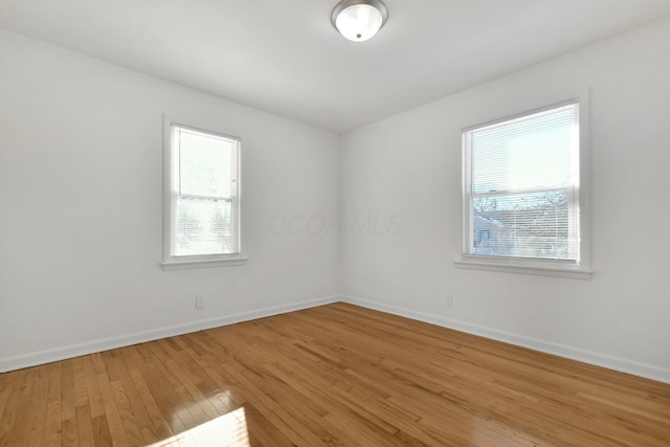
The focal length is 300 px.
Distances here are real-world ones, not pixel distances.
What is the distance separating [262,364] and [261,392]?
442 mm

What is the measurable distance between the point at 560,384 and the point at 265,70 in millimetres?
3729

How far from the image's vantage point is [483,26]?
2406 millimetres

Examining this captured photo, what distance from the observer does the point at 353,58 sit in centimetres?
285

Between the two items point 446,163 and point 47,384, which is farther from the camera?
point 446,163

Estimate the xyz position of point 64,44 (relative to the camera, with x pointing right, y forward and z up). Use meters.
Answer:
(-2.38, 2.67, 1.58)

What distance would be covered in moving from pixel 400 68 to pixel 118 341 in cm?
385

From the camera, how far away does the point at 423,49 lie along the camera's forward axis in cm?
271

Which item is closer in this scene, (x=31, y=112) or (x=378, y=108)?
(x=31, y=112)

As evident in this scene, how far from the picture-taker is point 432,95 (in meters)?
3.64

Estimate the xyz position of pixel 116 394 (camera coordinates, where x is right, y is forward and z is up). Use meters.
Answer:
(-1.53, 2.13, -1.20)

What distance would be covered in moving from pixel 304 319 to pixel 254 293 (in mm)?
731

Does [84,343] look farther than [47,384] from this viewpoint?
Yes

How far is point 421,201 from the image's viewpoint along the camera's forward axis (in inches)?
154

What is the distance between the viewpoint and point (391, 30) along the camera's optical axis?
2.46m

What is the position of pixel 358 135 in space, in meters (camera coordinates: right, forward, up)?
(0.37, 4.77, 1.38)

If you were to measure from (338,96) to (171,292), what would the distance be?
2.95 m

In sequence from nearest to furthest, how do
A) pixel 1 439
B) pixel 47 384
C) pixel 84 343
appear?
1. pixel 1 439
2. pixel 47 384
3. pixel 84 343

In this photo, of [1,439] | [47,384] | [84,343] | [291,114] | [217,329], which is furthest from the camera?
[291,114]

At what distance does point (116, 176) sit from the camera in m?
2.97

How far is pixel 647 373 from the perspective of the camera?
2367 millimetres

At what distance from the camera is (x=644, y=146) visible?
7.92 feet

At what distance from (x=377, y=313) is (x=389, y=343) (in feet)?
3.75
